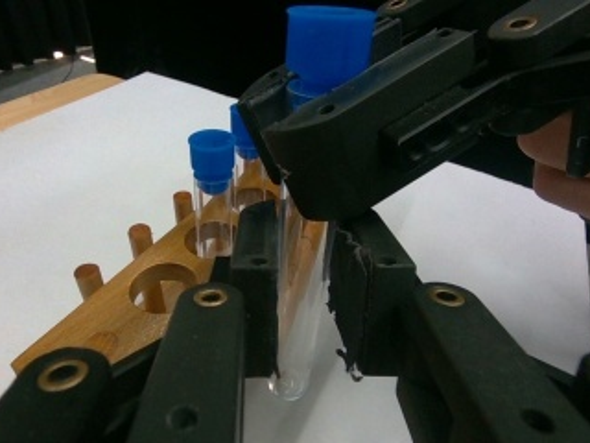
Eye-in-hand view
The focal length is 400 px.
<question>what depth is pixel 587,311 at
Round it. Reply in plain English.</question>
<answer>Close to 27cm.</answer>
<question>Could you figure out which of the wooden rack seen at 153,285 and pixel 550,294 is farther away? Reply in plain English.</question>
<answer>Pixel 550,294 sits farther back.</answer>
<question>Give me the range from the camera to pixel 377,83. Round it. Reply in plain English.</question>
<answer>The camera is 6cm from pixel 377,83.</answer>
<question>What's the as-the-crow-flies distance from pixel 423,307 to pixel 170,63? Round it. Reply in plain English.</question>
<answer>143cm or so.</answer>
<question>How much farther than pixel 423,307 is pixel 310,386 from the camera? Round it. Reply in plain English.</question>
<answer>14cm.</answer>
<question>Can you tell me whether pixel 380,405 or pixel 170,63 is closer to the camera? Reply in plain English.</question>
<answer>Pixel 380,405 is the nearer one.</answer>
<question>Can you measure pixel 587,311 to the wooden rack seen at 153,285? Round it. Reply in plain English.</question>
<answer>Around 28cm.</answer>
